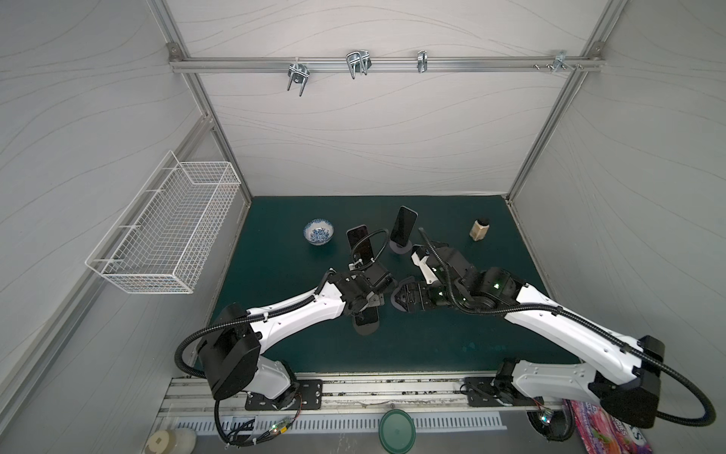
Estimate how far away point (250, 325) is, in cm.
44.1
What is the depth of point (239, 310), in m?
0.45
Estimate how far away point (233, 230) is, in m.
1.17
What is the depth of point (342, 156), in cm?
110.9
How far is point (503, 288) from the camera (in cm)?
49.4
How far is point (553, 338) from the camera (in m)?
0.46
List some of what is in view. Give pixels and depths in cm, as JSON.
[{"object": "phone on right back stand", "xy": [405, 221], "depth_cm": 110.1}]
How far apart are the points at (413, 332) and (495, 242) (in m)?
0.51
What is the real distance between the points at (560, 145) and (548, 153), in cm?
9.4
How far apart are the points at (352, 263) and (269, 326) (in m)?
0.32
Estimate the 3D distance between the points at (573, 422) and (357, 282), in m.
0.66
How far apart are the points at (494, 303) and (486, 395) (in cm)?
42.9
